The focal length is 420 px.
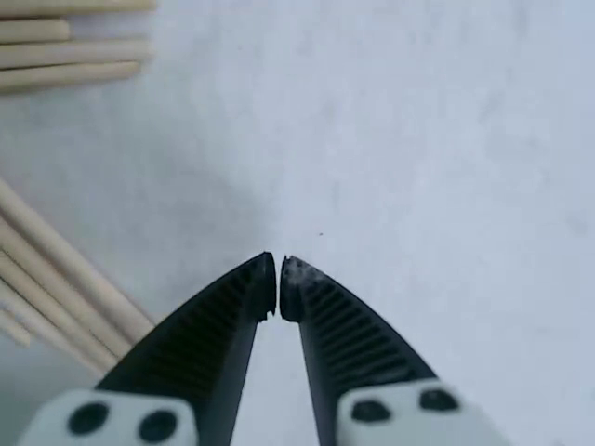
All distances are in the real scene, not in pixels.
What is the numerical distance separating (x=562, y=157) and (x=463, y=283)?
2.40 inches

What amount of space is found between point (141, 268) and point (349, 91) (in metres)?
0.093

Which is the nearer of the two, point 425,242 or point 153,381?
point 153,381

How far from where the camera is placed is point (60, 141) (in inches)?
5.19

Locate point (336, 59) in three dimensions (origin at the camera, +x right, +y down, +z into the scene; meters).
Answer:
(0.010, -0.055, 0.141)

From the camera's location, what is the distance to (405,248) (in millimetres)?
158

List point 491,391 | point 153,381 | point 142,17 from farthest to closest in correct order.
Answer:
point 491,391 > point 142,17 > point 153,381

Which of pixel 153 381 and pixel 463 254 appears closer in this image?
pixel 153 381

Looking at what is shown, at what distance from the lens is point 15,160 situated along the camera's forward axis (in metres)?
0.128

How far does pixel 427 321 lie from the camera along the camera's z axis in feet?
0.556

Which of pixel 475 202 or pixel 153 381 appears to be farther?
pixel 475 202

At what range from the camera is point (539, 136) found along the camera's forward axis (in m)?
0.157

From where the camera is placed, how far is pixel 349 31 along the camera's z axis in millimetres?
140

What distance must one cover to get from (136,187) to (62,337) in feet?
0.182

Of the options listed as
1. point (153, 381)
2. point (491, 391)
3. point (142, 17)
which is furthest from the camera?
point (491, 391)

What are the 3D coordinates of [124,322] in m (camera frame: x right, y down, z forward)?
(-0.061, 0.034, 0.142)

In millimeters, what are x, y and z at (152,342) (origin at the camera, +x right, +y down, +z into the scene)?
(-35, 27, 95)

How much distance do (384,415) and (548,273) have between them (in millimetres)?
130

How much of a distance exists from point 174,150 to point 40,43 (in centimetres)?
4.7

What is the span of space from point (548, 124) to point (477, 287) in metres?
0.068

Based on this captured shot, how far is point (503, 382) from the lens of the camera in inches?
7.34

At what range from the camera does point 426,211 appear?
15.5 centimetres

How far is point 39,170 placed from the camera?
0.433ft
